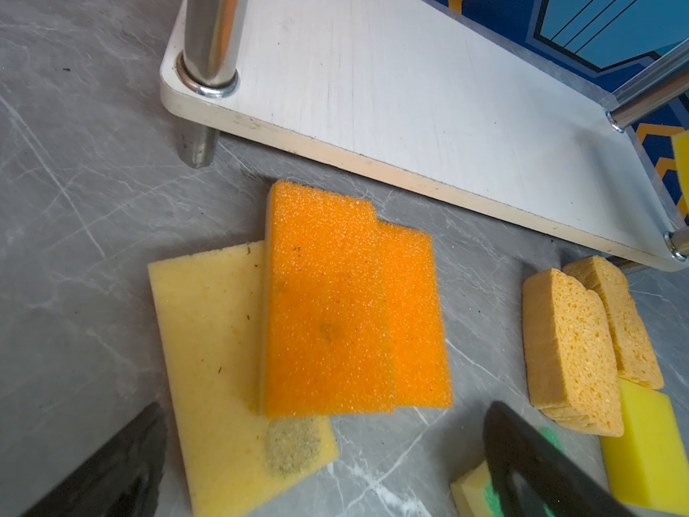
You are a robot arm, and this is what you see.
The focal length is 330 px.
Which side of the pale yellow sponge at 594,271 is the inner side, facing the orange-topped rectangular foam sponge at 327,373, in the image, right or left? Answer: left
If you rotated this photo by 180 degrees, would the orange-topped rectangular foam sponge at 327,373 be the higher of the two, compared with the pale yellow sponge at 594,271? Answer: yes
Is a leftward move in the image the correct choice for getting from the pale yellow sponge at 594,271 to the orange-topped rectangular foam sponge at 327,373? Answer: yes
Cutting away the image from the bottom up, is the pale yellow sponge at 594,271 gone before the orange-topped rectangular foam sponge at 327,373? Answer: no
